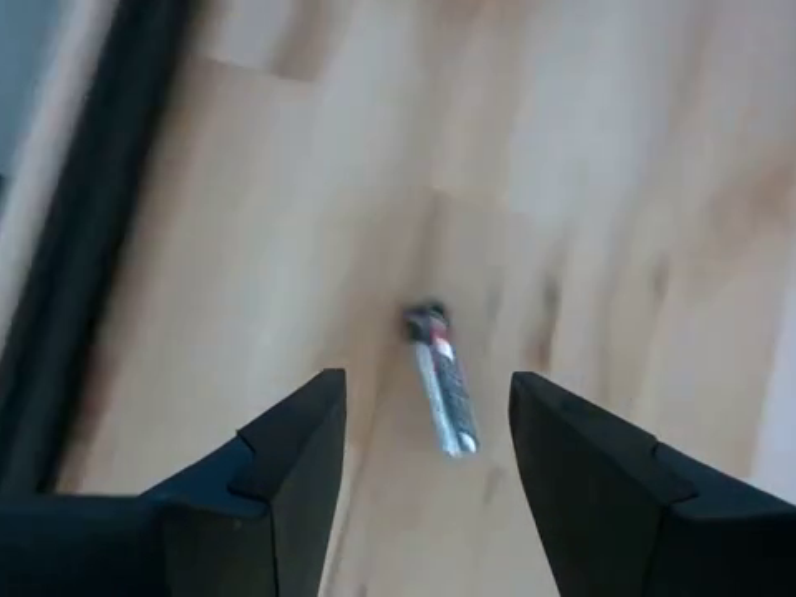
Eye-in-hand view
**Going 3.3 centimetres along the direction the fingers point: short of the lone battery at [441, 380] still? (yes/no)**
yes

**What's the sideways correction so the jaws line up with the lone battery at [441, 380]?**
1.0 centimetres right

